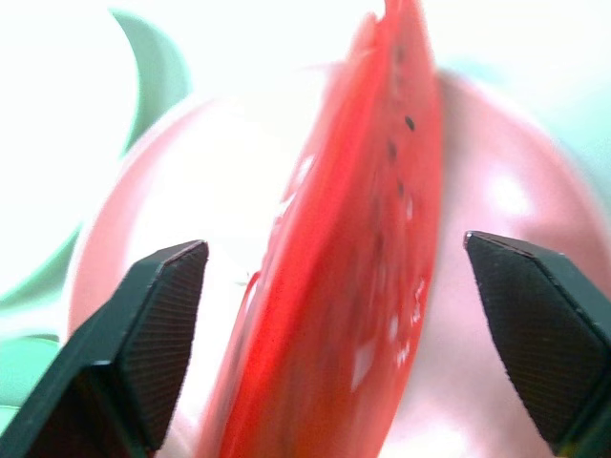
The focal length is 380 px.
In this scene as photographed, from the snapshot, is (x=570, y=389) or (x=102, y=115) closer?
(x=570, y=389)

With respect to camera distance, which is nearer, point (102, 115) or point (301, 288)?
point (301, 288)

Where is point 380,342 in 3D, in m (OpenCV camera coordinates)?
(0.022, 0.031, 0.103)

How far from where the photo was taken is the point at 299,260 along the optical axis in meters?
0.080

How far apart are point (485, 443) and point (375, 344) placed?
2.09 inches

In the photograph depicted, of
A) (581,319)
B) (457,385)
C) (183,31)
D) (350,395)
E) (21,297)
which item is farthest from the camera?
(183,31)

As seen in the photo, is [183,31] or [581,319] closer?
[581,319]

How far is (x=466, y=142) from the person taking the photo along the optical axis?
14.2 centimetres

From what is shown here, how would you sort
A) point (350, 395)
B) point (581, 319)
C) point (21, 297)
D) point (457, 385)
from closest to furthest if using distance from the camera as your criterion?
point (581, 319) → point (350, 395) → point (457, 385) → point (21, 297)

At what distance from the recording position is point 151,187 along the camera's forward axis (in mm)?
169

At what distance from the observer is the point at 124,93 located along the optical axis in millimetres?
201

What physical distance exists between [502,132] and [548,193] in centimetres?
2.7

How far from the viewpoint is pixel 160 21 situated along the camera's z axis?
0.213m

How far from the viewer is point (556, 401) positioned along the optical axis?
6.8 centimetres

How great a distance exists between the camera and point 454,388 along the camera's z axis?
0.124 meters

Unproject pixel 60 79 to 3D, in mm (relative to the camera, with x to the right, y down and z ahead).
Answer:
(-141, -88, 220)

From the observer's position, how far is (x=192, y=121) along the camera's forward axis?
0.570 feet

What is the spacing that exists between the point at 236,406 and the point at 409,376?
0.242ft

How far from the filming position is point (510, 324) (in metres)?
0.082

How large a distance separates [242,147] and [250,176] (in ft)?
0.048

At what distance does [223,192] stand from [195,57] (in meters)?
0.089

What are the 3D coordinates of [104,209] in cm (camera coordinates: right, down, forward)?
(-8.2, -0.8, 15.7)

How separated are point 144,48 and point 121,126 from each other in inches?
1.76
